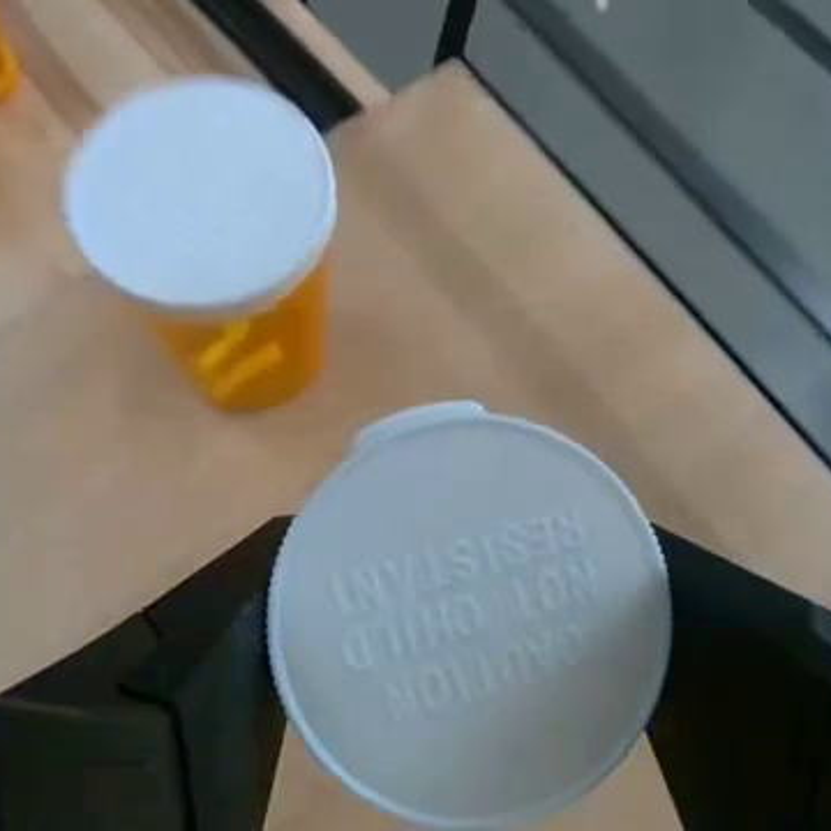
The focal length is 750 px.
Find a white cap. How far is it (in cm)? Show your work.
Pixel: (474, 592)
Edge pixels: (302, 509), (638, 733)
Span in pixels = sqrt((638 - 302)^2 + (733 - 509)^2) = 404 px
True span ≈ 4.3 cm
Depth = focal length * true span / span in pixels = 750 * 4.3 / 404 = 8.0 cm
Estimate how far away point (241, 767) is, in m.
0.075
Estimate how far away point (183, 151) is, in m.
0.124
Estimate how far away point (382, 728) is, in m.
0.078
